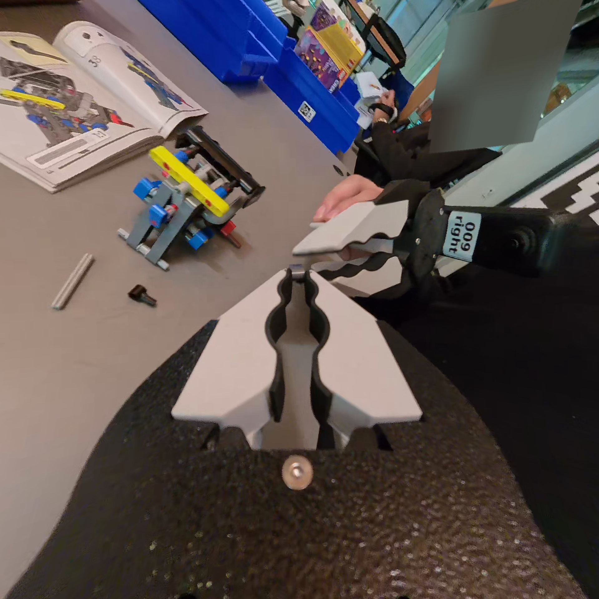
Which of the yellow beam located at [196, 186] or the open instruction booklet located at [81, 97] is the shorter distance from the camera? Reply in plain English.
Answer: The yellow beam is nearer.
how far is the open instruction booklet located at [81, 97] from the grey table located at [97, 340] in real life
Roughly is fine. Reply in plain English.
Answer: It's about 20 centimeters.
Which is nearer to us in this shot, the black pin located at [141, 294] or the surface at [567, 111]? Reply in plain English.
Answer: Pretty sure it's the black pin located at [141, 294].
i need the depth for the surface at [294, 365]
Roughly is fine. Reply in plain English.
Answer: 22 centimeters or so.
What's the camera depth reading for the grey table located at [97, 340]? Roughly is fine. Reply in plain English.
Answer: I'd estimate 14 centimeters.
